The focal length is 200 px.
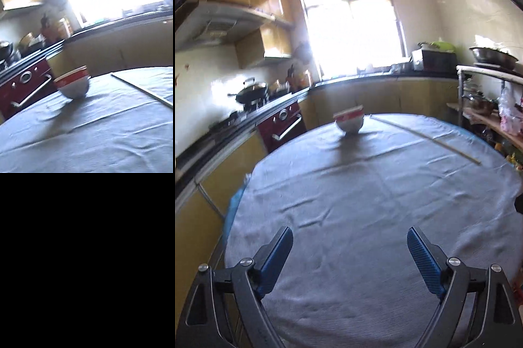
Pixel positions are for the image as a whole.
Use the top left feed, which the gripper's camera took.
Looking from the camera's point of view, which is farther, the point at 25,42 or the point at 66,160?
the point at 25,42

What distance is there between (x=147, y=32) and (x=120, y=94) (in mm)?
1096

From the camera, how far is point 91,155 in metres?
0.38

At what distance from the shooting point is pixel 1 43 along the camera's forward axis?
1.40 metres

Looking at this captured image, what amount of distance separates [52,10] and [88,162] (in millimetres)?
2187

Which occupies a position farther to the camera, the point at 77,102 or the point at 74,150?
the point at 77,102

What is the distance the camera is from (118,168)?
32.1 centimetres

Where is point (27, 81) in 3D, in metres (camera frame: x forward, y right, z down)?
(1.207, -0.350, -0.041)

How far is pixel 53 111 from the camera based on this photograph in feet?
2.25

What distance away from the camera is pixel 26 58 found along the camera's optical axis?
1.38 metres

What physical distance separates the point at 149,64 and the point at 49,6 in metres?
1.34

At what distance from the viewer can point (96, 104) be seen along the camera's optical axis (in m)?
0.61

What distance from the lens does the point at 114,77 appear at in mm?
809

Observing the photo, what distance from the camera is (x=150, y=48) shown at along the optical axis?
1.57 metres

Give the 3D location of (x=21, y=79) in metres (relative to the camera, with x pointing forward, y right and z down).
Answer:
(1.167, -0.375, -0.056)

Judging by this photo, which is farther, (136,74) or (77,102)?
(136,74)

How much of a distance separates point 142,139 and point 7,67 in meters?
1.17
